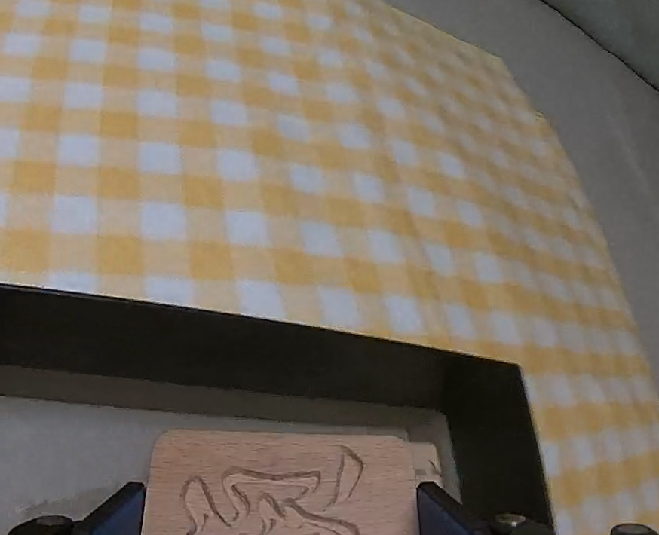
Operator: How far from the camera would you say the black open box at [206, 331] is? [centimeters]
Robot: Somewhere near 15.2 centimeters.
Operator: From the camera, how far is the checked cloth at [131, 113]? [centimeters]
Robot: Roughly 26.6 centimeters from the viewpoint.
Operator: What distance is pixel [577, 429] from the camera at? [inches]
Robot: I'd say 12.2 inches.
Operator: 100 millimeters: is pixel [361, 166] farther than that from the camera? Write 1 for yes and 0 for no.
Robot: 1
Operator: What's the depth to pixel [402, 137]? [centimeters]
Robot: Estimated at 36.3 centimeters.
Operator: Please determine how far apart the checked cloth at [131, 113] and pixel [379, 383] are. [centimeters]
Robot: I get 18.1 centimeters.
